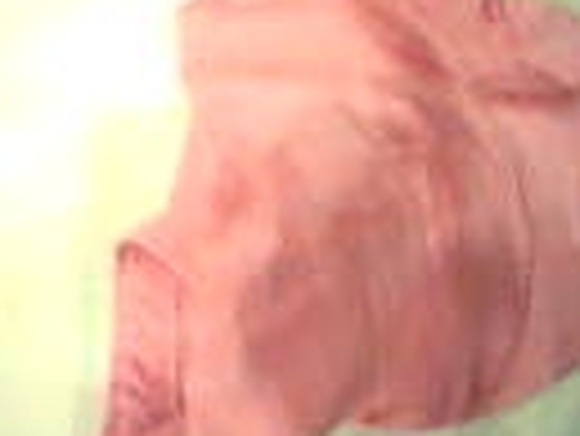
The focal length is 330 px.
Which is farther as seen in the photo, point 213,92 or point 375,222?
point 213,92

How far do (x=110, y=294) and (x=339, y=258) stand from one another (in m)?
0.149

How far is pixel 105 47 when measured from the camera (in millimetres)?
208

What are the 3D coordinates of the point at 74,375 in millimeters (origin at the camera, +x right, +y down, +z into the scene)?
(-137, 116, 190)

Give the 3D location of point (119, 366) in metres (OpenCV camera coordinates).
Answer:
(-0.084, 0.083, 0.159)

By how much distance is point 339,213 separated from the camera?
5.17 inches

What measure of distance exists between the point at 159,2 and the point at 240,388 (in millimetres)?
246

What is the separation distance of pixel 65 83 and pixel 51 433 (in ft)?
0.928

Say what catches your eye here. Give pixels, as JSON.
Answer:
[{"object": "whole garment", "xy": [393, 191]}]

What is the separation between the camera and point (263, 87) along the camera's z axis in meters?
0.183

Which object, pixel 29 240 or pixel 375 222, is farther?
pixel 29 240

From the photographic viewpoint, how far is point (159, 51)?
0.683 feet

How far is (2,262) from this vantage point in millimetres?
193

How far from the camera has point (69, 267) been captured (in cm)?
19.5

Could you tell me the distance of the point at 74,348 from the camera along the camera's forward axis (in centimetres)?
19.1

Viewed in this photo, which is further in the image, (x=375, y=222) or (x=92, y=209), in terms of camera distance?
(x=92, y=209)

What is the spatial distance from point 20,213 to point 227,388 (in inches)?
8.24

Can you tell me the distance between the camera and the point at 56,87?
0.673 ft
